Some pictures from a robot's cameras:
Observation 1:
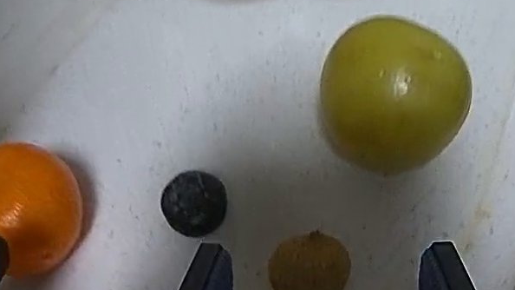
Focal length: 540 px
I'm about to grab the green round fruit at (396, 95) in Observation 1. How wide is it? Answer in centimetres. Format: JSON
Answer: {"answer_cm": 4.6}
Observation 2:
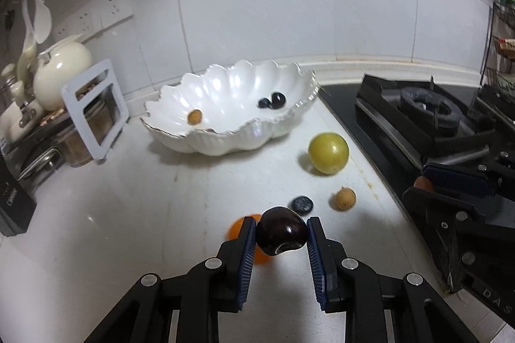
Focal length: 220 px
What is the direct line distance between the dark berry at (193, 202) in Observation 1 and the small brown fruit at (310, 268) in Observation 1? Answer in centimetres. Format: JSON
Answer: {"answer_cm": 4.5}
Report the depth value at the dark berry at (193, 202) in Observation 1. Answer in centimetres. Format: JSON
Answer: {"answer_cm": 16.3}
